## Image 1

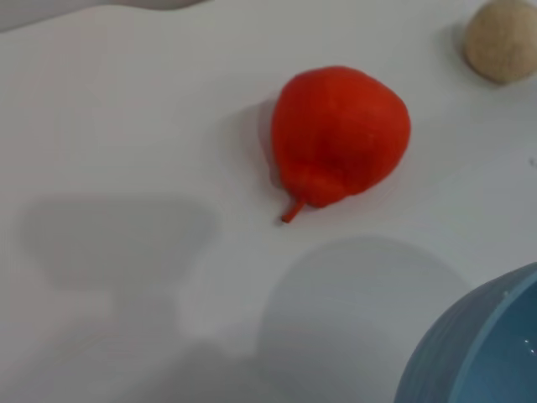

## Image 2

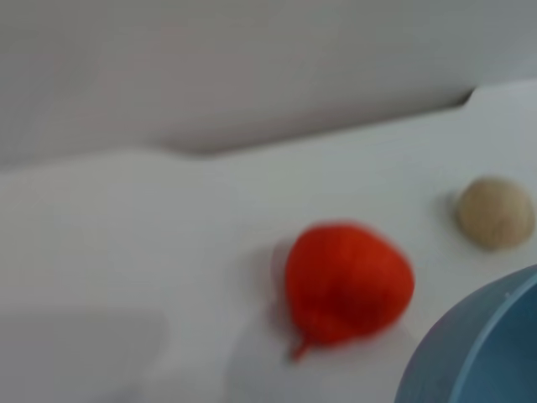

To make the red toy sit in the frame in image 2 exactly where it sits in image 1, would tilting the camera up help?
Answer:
No
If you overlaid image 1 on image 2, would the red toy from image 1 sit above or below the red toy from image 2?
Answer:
Above
